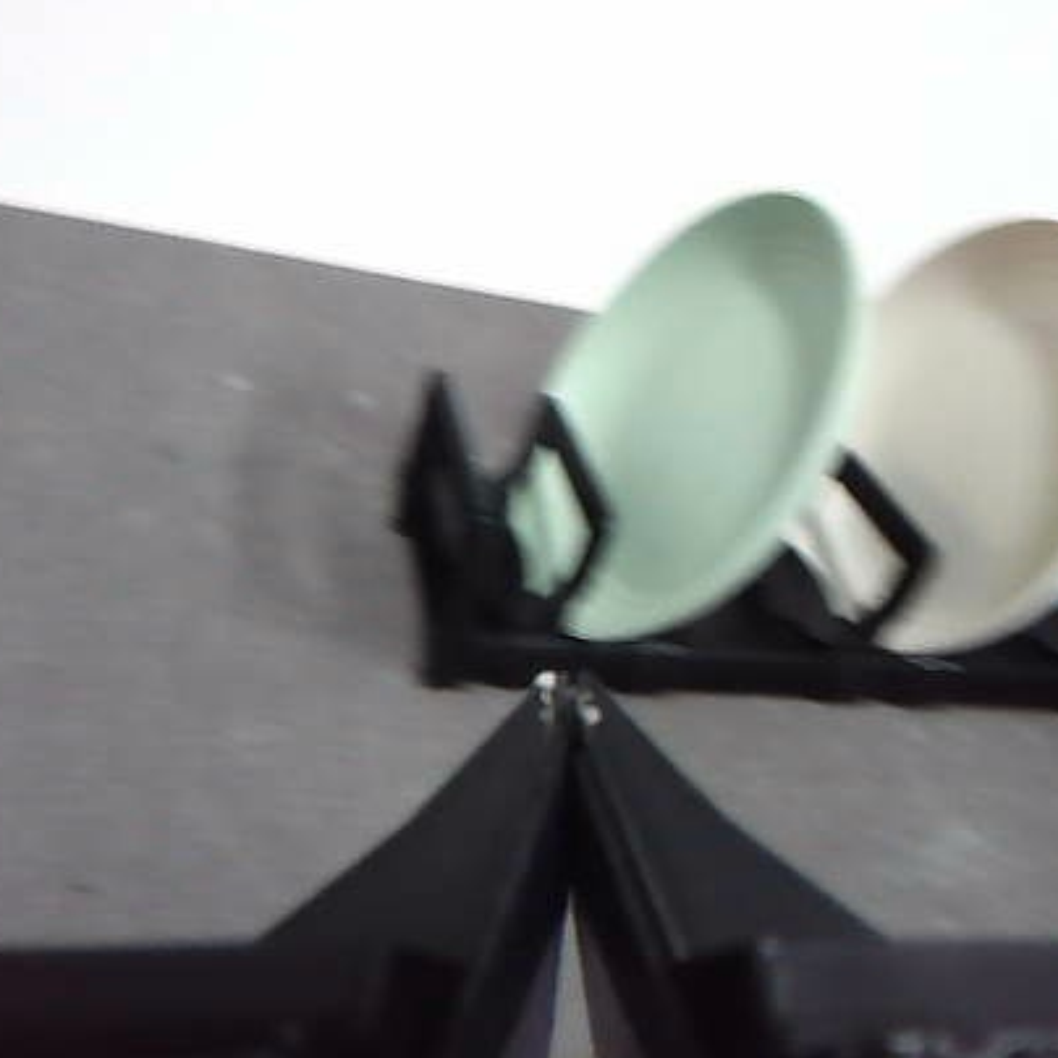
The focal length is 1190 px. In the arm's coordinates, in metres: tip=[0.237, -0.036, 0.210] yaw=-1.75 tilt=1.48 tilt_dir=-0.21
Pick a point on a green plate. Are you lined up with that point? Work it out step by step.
Green plate: at (700, 394)
Going straight down, the gripper lands: below the picture
Gap right in the picture ≈ 0.085 m
Gap up in the picture ≈ 0.367 m
Picture right, in the arm's axes = (cos(yaw), sin(yaw)) = (cos(-1.75), sin(-1.75)) = (-0.178, -0.984)
Picture up, in the arm's axes = (-sin(yaw), cos(yaw)) = (0.984, -0.178)
Move = gap right × picture right + gap up × picture up = 0.085 × (-0.178, -0.984) + 0.367 × (0.984, -0.178) = (0.346, -0.149) m
Target = tip + move = (0.237, -0.036) + (0.346, -0.149) = (0.583, -0.185) m
Distance to move = √(0.346² + (-0.149)²) = 0.377 m
Lined up (within 0.02 m)? 0.377 ≥ 0.02, so no
